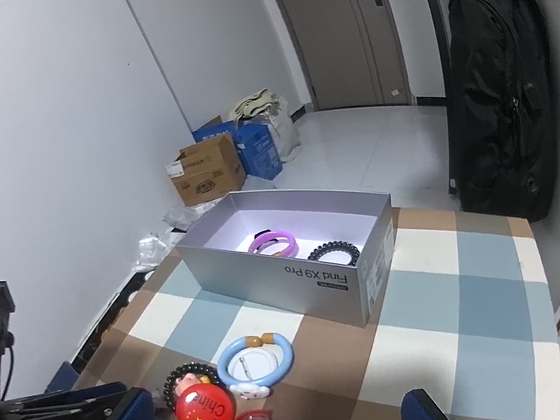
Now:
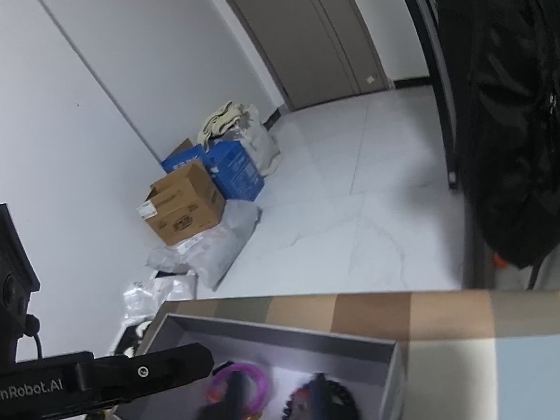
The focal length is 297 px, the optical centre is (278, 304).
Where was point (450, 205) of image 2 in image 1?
[447, 207]
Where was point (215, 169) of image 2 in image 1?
[241, 145]
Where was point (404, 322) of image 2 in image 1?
[394, 220]
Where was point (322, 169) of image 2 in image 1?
[337, 164]
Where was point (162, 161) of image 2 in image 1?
[193, 131]
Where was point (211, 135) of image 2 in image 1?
[242, 116]
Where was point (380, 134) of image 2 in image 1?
[395, 142]
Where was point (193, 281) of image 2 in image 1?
hidden
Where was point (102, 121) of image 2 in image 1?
[147, 84]
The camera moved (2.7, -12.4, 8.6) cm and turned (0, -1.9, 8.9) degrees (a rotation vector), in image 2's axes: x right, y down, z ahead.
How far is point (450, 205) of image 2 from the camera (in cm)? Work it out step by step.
Same point in image 1: (447, 207)
Lens distortion: too large to triangulate
Depth by eye: about 80.6 cm
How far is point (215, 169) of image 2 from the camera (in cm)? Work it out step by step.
Same point in image 1: (241, 145)
Lens distortion: too large to triangulate
Depth by eye: about 109.7 cm
